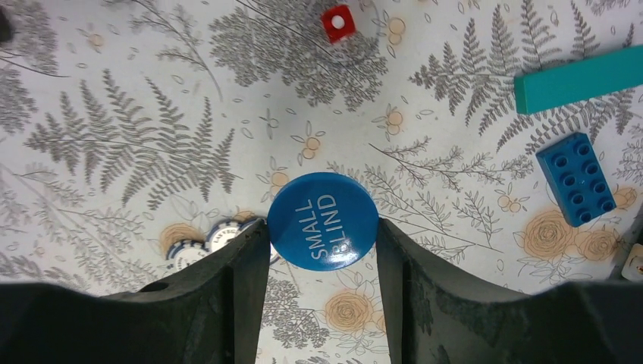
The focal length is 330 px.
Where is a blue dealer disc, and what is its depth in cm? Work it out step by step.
Position in the image: (322, 215)
Opposite edges: (268, 221), (377, 221)
Size in pixels = 377 - 268 = 109 px
True size: about 4.8 cm
Depth = focal length * true size / size in pixels = 330 * 4.8 / 109 = 14.5 cm
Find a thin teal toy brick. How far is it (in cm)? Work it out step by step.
Position in the image: (592, 77)
Opposite edges: (575, 62), (585, 100)
Size in pixels = sqrt((585 - 575)^2 + (100 - 62)^2) = 39 px
True size: about 2.5 cm
Depth = focal length * true size / size in pixels = 330 * 2.5 / 39 = 21.2 cm
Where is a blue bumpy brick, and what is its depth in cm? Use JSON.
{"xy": [568, 161], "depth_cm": 22.4}
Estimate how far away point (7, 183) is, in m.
0.253
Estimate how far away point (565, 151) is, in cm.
22.6
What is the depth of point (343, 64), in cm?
22.0
